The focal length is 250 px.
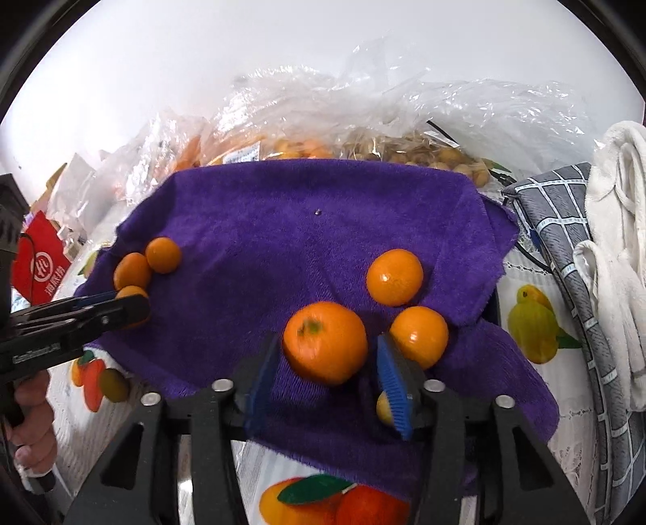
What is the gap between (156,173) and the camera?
0.263 meters

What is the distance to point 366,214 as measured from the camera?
199 millimetres

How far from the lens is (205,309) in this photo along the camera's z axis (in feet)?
0.531

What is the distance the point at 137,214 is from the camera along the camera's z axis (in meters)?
0.208

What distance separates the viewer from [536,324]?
0.416 feet

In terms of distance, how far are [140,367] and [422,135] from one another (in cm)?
29.5

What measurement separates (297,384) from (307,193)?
0.163m

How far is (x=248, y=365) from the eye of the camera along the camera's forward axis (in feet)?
0.285

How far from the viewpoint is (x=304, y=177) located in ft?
0.698

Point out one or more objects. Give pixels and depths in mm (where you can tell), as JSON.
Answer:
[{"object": "grey checked cloth", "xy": [565, 226]}, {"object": "red packet", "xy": [38, 263]}, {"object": "mandarin", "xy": [325, 341], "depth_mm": 102}]

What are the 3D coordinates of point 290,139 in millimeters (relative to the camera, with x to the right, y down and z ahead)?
(-43, -154, 250)

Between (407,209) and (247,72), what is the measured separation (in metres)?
0.272

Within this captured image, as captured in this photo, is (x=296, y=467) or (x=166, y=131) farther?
(x=166, y=131)

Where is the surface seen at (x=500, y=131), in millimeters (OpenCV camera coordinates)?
(156, -129, 155)

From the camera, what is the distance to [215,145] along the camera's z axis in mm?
255

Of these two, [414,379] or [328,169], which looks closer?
[414,379]

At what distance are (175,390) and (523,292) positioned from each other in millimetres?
231

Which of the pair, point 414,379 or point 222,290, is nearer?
point 414,379
